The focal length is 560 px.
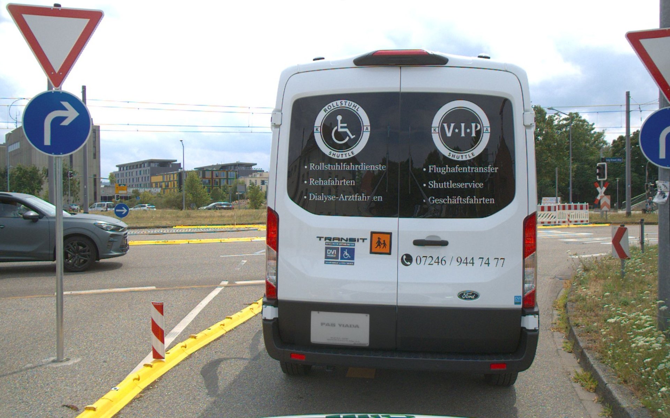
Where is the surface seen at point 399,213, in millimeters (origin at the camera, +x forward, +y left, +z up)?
(3873, -406, -49)

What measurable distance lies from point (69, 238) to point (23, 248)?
86 centimetres

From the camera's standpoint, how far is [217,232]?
73.9ft

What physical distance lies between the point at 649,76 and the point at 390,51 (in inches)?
142

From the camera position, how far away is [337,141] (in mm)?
3942

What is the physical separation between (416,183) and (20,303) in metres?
6.95

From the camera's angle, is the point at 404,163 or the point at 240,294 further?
the point at 240,294

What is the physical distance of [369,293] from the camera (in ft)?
12.5

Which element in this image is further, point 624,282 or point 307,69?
point 624,282

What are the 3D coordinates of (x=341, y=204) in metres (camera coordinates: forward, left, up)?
(3.89, 0.00, 0.00)

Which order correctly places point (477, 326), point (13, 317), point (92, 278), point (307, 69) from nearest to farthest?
point (477, 326) < point (307, 69) < point (13, 317) < point (92, 278)

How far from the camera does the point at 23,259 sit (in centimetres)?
1124

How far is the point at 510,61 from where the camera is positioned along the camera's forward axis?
153 inches

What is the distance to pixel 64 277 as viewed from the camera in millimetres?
10894

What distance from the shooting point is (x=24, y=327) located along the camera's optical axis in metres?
6.81

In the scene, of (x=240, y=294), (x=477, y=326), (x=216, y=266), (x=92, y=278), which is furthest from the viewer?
(x=216, y=266)

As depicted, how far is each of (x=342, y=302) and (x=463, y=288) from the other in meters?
0.82

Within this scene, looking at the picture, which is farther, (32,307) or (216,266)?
(216,266)

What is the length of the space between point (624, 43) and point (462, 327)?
3.82m

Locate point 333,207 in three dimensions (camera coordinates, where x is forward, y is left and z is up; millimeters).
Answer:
(3924, 52, -12)

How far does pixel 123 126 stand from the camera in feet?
17.9

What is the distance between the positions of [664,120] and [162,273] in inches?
362

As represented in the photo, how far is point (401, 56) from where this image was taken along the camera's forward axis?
12.5 feet
